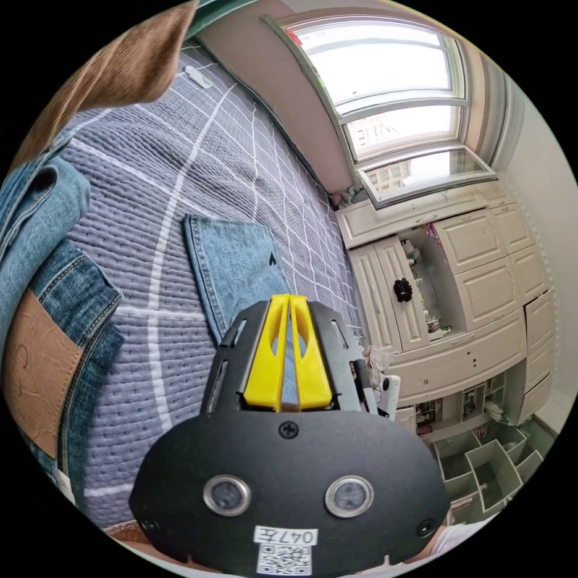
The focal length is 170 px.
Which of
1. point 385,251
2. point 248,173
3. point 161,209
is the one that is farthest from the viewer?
point 385,251

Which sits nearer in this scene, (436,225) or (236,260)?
(236,260)

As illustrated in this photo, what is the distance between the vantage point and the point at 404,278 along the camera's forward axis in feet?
8.87

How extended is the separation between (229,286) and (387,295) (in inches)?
121.11

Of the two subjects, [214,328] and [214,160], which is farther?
[214,160]

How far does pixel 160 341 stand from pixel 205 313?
153 millimetres

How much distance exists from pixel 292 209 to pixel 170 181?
1160mm

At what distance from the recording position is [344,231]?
11.385ft

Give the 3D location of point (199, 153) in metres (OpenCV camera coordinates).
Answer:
(-0.376, -0.569, 0.541)

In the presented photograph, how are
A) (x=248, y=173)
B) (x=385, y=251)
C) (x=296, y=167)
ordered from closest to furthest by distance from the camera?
(x=248, y=173), (x=296, y=167), (x=385, y=251)

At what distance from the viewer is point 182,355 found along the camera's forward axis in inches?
13.68

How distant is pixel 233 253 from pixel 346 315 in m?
2.09

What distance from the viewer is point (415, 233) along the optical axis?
2.88 m

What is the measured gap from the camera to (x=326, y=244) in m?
2.34

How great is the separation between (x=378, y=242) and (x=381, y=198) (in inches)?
35.97

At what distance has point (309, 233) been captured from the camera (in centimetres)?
171.4

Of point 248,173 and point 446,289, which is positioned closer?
point 248,173

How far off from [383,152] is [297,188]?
10.102ft

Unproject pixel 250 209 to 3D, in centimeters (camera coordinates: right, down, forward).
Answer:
(-19.3, -39.9, 80.7)

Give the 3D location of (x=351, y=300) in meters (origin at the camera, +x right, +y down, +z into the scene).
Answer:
(1.067, 0.192, 2.870)

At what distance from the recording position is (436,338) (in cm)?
240.3

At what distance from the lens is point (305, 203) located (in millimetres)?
1971

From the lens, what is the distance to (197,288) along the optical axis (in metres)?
0.45
